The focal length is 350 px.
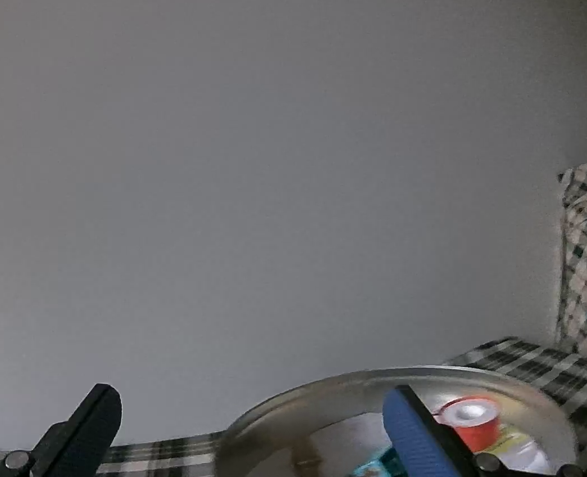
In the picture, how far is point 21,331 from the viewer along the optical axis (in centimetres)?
30.3

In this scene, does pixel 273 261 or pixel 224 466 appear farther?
pixel 273 261

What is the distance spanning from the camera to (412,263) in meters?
0.451

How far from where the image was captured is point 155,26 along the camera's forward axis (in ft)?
1.184

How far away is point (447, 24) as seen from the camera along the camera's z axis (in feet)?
1.674

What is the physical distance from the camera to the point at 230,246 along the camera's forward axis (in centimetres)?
38.1

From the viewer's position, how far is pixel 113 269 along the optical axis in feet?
1.124

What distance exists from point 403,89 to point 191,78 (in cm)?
29.7

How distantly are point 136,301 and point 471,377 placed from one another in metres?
0.359

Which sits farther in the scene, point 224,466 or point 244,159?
point 244,159

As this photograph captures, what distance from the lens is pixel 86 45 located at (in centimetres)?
33.6

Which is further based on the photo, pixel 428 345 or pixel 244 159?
pixel 428 345

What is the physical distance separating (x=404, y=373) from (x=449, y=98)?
1.407ft

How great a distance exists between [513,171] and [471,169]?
0.419 ft

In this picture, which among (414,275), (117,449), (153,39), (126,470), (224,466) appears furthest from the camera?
(414,275)

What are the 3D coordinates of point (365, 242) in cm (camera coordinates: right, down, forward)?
(9.1, 0.4, 43.1)

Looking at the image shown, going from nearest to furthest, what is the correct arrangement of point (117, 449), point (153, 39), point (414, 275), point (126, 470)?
1. point (126, 470)
2. point (117, 449)
3. point (153, 39)
4. point (414, 275)

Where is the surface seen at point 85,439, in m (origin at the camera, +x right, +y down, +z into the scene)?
(-0.052, 0.050, 0.065)

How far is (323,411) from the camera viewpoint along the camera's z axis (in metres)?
0.323

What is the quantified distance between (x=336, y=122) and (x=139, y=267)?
11.68 inches

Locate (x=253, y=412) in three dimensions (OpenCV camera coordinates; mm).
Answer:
(-32, 149, 271)

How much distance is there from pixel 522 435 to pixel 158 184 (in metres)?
0.429

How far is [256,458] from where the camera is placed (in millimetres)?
265
